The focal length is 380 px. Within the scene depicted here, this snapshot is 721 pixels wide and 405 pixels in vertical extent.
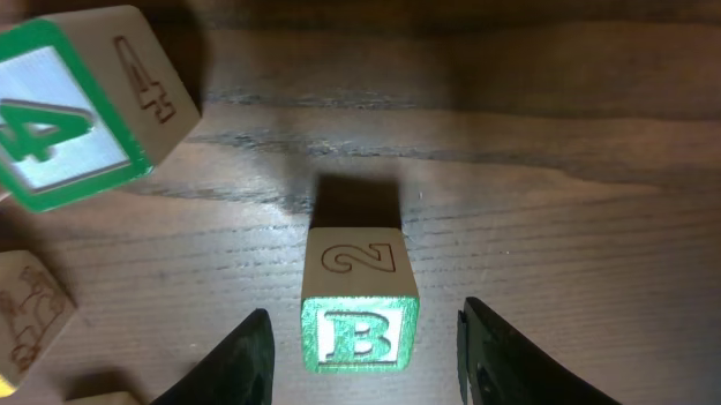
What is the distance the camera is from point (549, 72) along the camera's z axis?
0.097 meters

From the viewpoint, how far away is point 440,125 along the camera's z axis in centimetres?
10.3

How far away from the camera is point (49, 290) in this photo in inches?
4.74

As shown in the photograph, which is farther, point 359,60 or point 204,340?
point 204,340

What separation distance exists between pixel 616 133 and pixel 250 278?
0.122m

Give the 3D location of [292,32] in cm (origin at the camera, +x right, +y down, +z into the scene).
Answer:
(-1.6, -4.1, 8.9)

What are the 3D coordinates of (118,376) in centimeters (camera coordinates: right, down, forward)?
(-9.9, 7.1, 15.1)

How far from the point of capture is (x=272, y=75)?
3.70 inches

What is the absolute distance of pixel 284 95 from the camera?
0.317ft

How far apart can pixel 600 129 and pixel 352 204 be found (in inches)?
2.94

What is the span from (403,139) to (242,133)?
0.044 m

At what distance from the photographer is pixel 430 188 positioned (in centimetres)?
11.3

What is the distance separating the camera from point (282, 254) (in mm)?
123

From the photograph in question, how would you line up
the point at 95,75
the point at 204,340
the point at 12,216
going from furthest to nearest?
the point at 204,340 → the point at 12,216 → the point at 95,75

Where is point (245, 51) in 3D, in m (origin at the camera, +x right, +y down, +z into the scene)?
(-0.028, -0.037, 0.091)

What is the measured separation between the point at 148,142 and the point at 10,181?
28 millimetres

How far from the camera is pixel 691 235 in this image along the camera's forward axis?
0.129 m

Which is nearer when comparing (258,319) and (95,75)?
(95,75)

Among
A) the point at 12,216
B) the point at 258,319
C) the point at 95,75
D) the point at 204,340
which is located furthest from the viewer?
the point at 204,340

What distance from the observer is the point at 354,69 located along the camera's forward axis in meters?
0.094

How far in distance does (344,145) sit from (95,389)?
149mm

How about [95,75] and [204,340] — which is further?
[204,340]

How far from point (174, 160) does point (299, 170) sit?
0.114 ft
